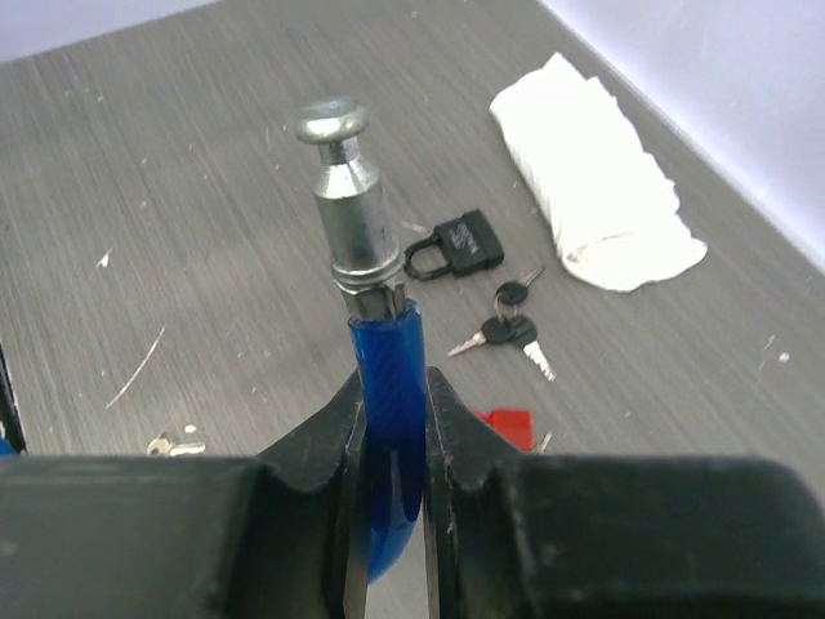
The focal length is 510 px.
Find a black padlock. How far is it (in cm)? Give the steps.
Position in the image: (471, 248)
Opposite edges: (438, 225), (461, 276)
Apparent size = sqrt((461 - 438)^2 + (276 - 225)^2) = 56 px
Real size: about 5.4 cm
Distance = focal length * real size / apparent size = 510 * 5.4 / 56 = 49.2 cm
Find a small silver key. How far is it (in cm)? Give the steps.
Position in the image: (164, 445)
Opposite edges: (150, 444), (204, 444)
Apparent size = 204 - 150 = 54 px
Real size: about 4.2 cm
Distance = focal length * real size / apparent size = 510 * 4.2 / 54 = 39.7 cm
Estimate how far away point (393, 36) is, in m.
0.624
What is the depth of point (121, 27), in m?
0.617
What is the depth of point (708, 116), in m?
0.553
